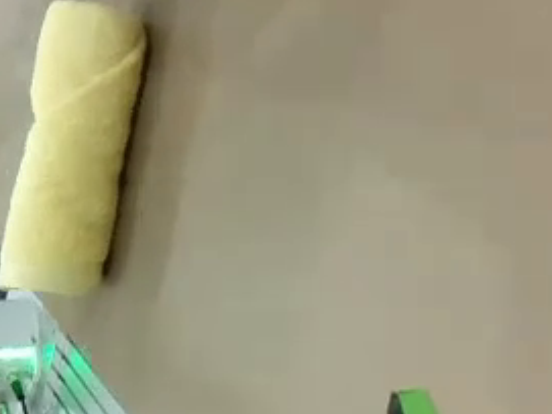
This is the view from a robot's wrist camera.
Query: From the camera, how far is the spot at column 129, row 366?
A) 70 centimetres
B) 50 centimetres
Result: B)
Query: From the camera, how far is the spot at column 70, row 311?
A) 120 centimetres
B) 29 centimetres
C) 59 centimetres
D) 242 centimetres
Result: C)
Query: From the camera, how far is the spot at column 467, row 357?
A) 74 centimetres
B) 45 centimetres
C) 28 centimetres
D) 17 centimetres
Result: C)
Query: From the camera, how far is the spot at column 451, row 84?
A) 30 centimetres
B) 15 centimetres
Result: A)
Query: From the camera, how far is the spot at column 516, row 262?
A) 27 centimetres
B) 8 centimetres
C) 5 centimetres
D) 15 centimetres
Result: A)
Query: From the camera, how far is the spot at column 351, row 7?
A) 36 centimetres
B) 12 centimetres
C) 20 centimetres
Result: A)
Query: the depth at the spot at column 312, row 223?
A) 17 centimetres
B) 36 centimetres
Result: B)
